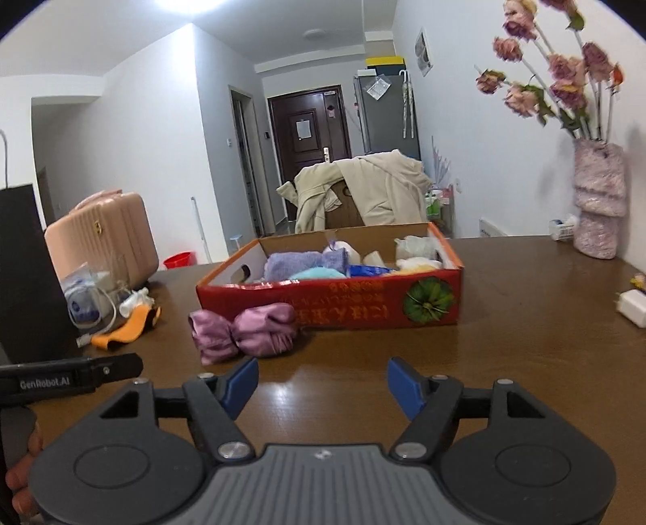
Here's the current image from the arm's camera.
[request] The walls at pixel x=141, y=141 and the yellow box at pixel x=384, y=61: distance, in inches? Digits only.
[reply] 105.0
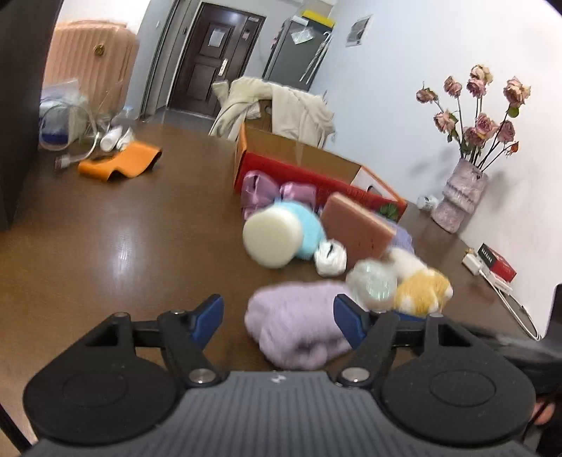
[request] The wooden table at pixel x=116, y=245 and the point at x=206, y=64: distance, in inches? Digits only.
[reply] 187.1
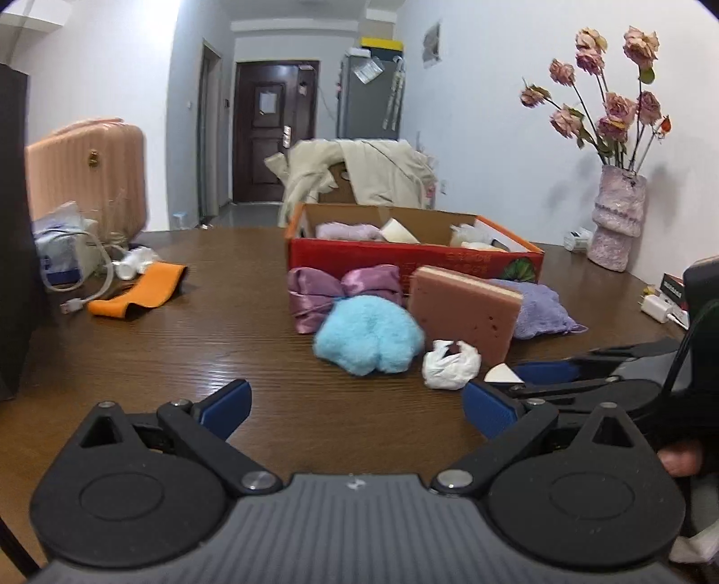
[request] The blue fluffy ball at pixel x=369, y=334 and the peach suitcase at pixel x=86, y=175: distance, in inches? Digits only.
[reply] 20.6
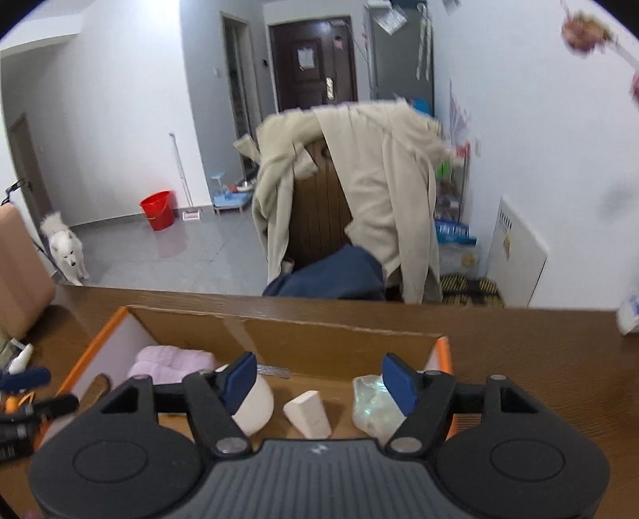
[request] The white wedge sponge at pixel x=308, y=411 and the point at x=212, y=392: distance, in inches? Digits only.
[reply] 6.3
